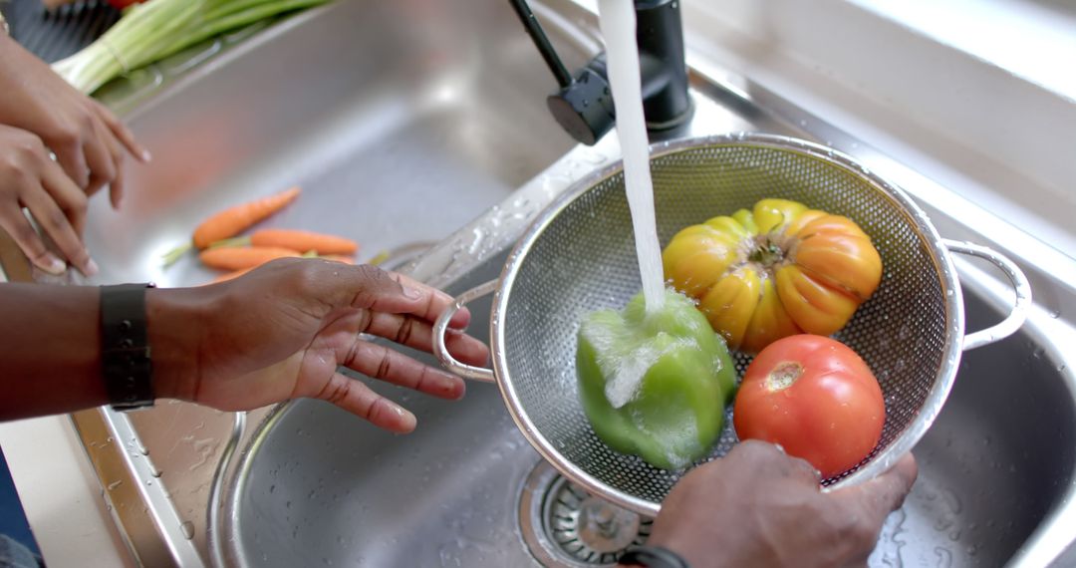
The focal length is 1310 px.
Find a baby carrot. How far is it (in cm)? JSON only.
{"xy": [295, 241], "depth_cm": 97.3}
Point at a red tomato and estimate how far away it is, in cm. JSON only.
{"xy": [811, 403], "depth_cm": 65.2}
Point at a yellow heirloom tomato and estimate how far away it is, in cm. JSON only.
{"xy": [774, 272], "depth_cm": 72.2}
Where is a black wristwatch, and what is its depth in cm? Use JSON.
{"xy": [126, 347], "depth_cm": 64.7}
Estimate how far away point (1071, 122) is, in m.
0.73
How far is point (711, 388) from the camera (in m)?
0.70
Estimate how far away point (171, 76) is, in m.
0.99
